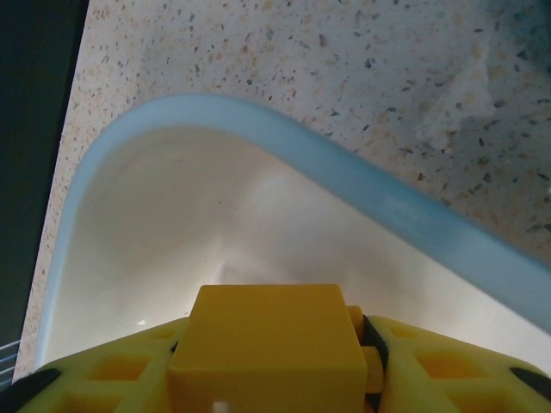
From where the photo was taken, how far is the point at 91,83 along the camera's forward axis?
178 mm

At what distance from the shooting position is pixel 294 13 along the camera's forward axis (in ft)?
0.37

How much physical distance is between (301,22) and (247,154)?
47 mm

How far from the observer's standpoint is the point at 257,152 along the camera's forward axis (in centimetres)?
12.0

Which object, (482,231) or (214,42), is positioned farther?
(214,42)

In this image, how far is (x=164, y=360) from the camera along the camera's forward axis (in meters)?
0.07

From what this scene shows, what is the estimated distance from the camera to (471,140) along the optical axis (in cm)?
9.0

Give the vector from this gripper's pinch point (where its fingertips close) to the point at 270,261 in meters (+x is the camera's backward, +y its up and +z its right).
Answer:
(-0.033, 0.016, -0.004)

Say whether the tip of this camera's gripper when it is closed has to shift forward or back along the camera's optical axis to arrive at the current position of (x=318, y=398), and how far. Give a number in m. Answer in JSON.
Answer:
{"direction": "back", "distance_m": 0.026}

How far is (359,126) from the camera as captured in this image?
105mm

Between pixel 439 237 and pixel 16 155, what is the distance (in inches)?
8.86

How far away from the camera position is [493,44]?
85 millimetres

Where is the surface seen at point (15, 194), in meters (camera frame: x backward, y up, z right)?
(-0.208, 0.010, -0.163)

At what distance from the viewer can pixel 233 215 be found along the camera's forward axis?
0.13 metres

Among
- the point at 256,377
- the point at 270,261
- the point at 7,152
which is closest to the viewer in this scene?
the point at 256,377

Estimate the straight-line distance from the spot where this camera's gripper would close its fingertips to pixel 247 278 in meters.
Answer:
0.04

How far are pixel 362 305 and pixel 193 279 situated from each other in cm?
6.7

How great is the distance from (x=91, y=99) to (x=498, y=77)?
185 millimetres

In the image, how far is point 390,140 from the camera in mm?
101

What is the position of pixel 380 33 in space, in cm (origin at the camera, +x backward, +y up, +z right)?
(-9.9, 5.2, 3.1)

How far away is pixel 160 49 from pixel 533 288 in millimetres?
161

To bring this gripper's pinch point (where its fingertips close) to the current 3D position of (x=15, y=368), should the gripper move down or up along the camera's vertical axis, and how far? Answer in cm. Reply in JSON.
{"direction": "down", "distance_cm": 10.7}

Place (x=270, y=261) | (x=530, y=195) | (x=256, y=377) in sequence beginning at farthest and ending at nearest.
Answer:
(x=270, y=261), (x=530, y=195), (x=256, y=377)

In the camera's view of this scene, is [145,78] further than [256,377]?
Yes

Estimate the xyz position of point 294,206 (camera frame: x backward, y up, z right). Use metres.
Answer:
(-0.118, 0.001, 0.006)

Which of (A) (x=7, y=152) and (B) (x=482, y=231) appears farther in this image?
(A) (x=7, y=152)
